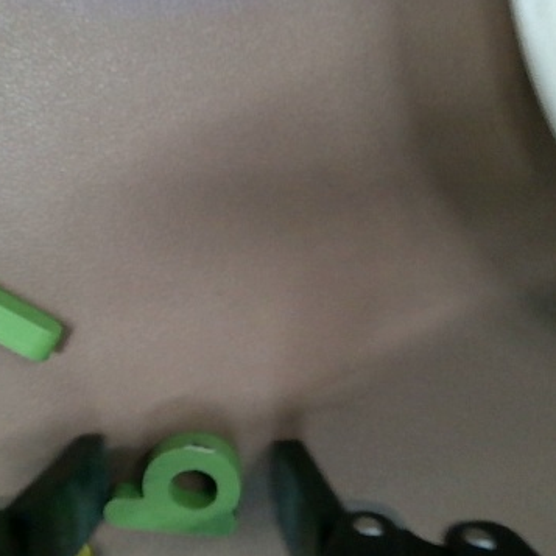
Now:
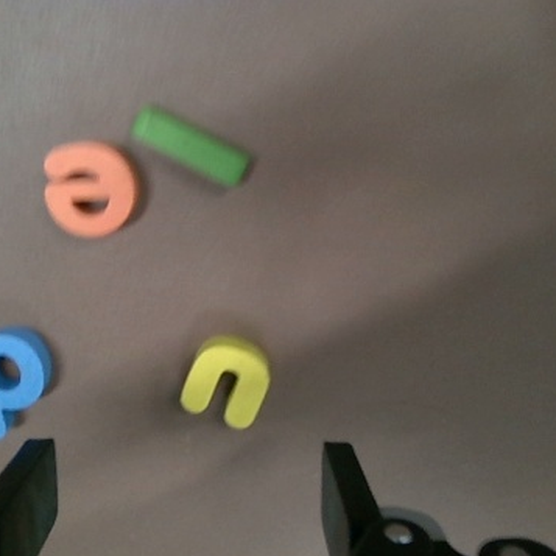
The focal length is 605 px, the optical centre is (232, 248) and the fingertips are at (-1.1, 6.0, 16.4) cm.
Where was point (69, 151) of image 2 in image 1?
out of view
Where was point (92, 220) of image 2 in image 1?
out of view
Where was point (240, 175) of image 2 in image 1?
[52, 346]
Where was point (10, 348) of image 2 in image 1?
out of view
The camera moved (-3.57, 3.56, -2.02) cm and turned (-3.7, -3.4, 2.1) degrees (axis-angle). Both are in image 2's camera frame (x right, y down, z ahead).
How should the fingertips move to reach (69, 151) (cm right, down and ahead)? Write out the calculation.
Same point in image 1: out of view, so can't triangulate
Depth by eye ≈ 16.3 cm
Right of the camera = (x - centre x) · depth / focal length = (69 - 232) · 16.3 / 605 = -4.4 cm
Down from the camera = (y - centre y) · depth / focal length = (151 - 248) · 16.3 / 605 = -2.6 cm
From the fingertips = (right, down, depth) - fingertips = (-4.4, -2.6, 16.3) - (-1.1, 6.0, 16.4) = (-3.3, -8.6, -0.1) cm
If I closed now, would that point be between the fingertips? no
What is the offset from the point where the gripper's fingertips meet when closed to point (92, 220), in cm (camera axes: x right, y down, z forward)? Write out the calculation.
Same point in image 1: out of view, so can't triangulate
Depth by eye ≈ 16.7 cm
Right of the camera = (x - centre x) · depth / focal length = (92 - 232) · 16.7 / 605 = -3.9 cm
Down from the camera = (y - centre y) · depth / focal length = (220 - 248) · 16.7 / 605 = -0.8 cm
From the fingertips = (right, down, depth) - fingertips = (-3.9, -0.8, 16.7) - (-1.1, 6.0, 16.4) = (-2.8, -6.8, 0.3) cm
If I closed now, would that point be between the fingertips? no
